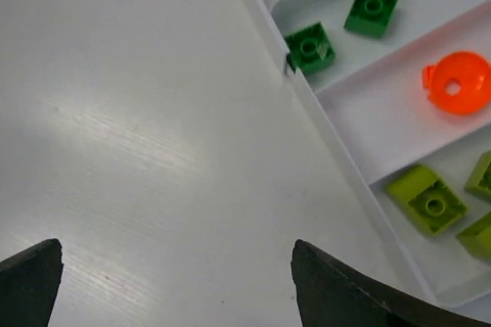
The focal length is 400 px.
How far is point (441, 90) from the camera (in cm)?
30.7
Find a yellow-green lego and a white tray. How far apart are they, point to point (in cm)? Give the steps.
Yellow-green lego: pixel (432, 206), depth ~ 29.7 cm
White tray: pixel (372, 114), depth ~ 32.6 cm
Difference in the image plane ~ 8.1 cm
Depth difference = 32.6 - 29.7 = 2.9 cm
Distance = sqrt(difference in the image plane**2 + depth difference**2) = sqrt(8.1**2 + 2.9**2) = 8.6 cm
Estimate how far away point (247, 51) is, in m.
0.35
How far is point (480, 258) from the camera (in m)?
0.30
